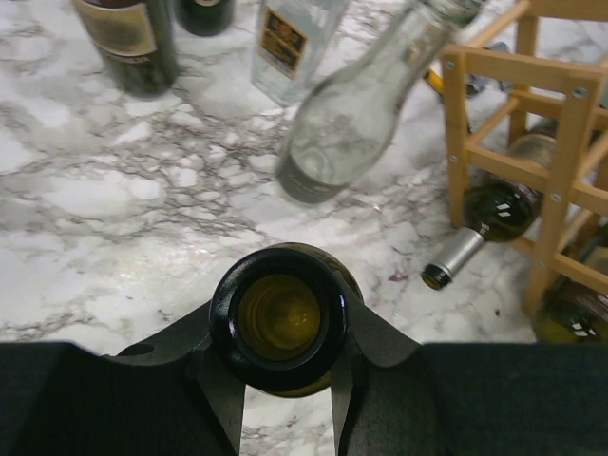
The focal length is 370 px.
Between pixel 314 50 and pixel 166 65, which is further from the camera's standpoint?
pixel 166 65

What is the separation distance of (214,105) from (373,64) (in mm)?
264

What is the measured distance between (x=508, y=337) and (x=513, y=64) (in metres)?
0.345

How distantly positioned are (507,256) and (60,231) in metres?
0.534

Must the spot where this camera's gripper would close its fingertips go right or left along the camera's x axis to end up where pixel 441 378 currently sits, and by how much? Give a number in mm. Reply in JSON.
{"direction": "right", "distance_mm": 19}

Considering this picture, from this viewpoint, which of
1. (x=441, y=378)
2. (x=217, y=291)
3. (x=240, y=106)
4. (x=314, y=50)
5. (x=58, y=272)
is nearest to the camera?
(x=441, y=378)

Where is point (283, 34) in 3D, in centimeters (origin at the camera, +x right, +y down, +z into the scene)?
(-2.1, -17.8, 33.2)

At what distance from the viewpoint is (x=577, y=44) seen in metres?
0.578

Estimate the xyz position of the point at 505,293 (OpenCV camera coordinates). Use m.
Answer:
(0.262, 0.080, 0.487)

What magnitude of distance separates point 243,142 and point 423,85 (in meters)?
0.259

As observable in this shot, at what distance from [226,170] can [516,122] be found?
0.353 m

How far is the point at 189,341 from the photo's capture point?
8.0 centimetres

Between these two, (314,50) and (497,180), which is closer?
(314,50)

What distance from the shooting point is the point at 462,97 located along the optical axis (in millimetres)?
340

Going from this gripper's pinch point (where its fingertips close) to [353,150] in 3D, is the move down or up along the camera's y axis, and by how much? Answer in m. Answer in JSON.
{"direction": "up", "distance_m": 0.081}

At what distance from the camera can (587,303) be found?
384mm

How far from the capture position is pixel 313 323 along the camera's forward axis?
0.107 metres

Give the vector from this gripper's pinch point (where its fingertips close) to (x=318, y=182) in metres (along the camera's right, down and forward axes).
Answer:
(0.017, -0.063, 0.185)

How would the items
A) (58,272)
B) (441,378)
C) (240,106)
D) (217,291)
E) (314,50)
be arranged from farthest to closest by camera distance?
(240,106)
(58,272)
(314,50)
(217,291)
(441,378)

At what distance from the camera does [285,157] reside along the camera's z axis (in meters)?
0.352

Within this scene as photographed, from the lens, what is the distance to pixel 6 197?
0.368 m

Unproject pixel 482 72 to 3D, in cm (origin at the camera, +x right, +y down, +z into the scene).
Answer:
(14.9, -13.6, 31.4)

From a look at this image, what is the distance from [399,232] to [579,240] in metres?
0.235

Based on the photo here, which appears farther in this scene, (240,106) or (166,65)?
(240,106)

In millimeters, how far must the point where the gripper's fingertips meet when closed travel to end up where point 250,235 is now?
276

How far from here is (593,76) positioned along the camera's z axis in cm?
24.7

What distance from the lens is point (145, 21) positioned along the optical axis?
0.298 m
